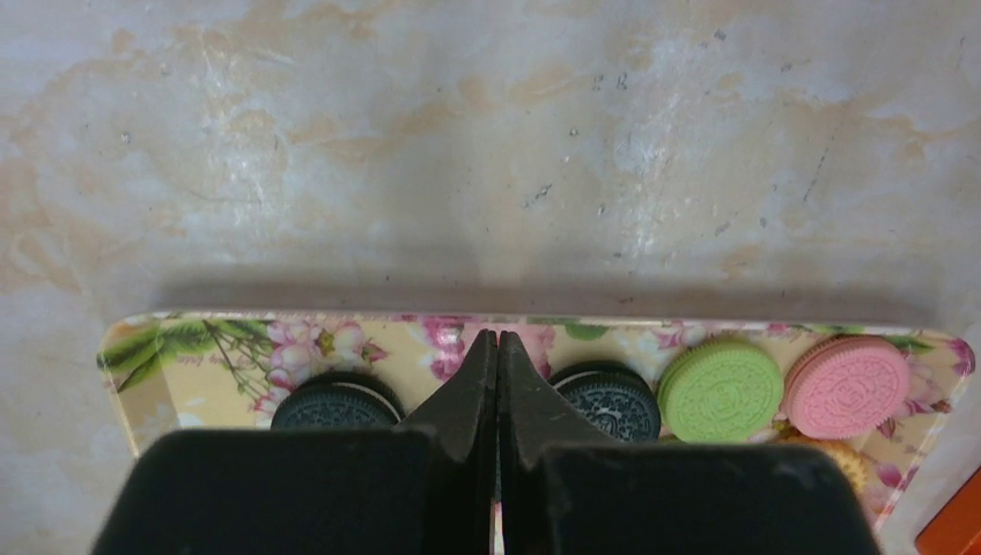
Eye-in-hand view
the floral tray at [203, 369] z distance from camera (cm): 17.7
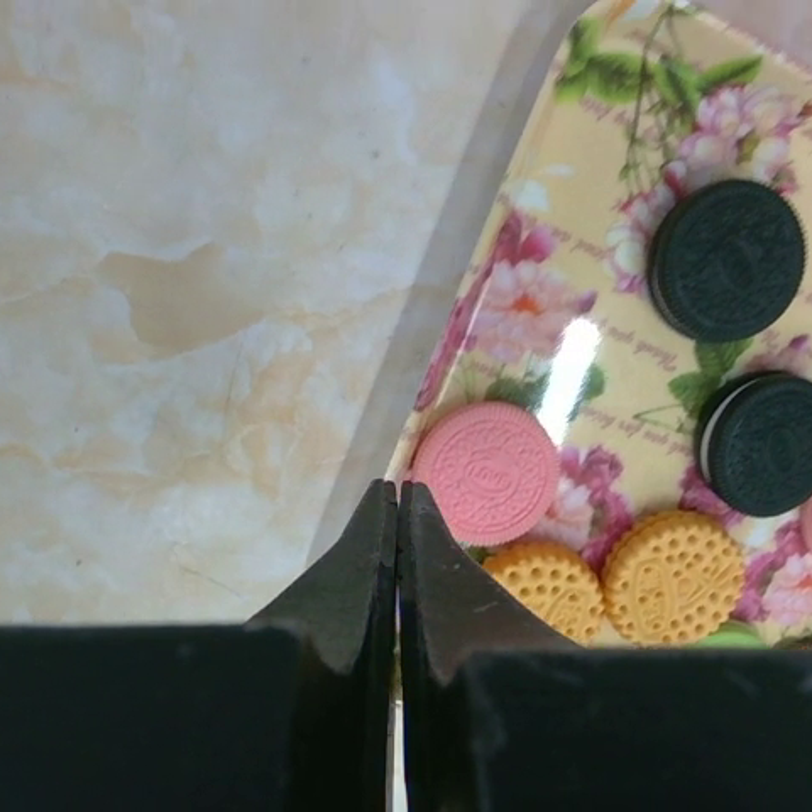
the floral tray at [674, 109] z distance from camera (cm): 20.5
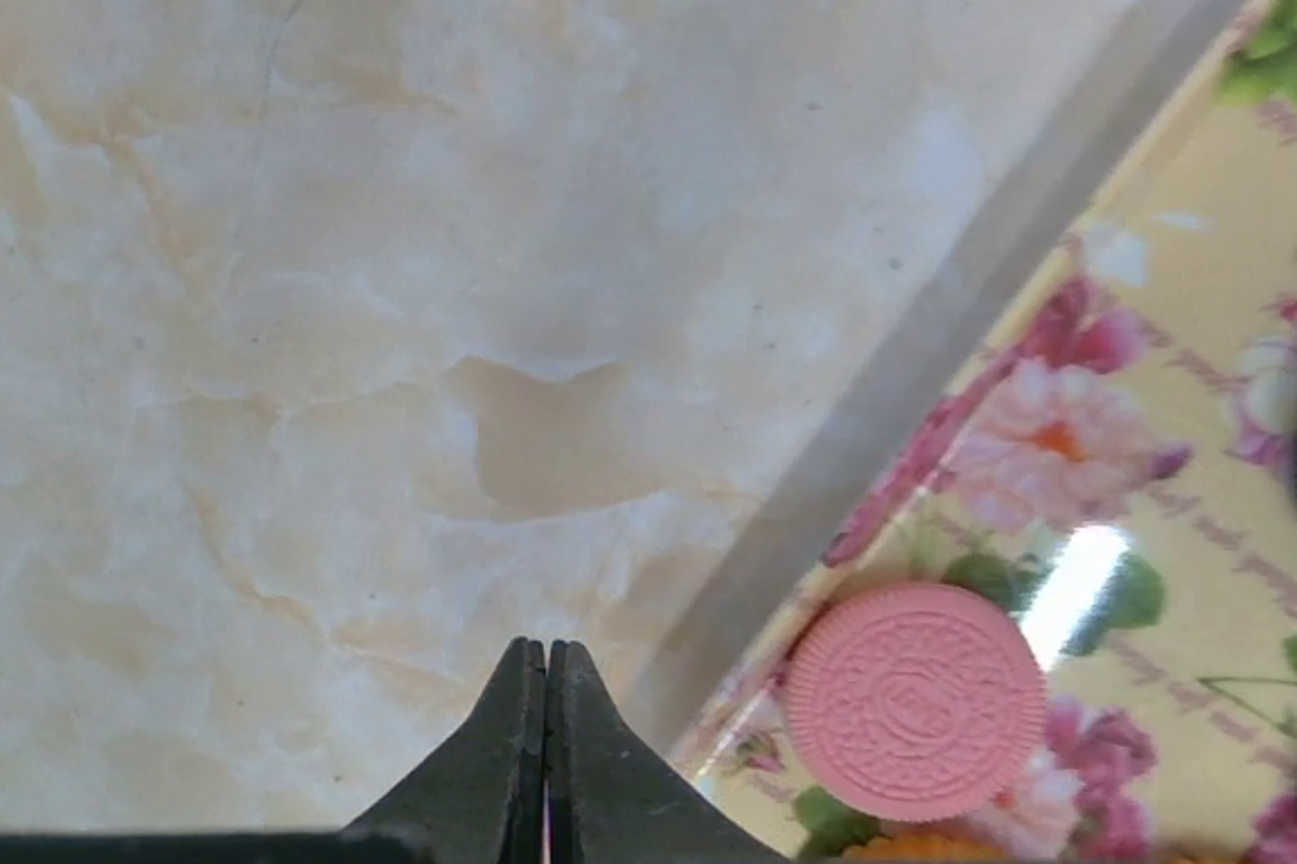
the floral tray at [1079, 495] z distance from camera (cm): 16.7
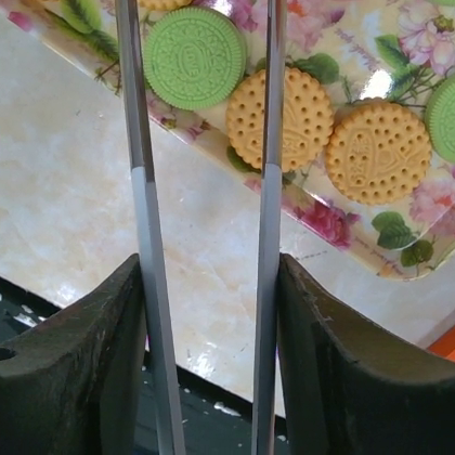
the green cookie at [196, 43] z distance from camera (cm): 20.2
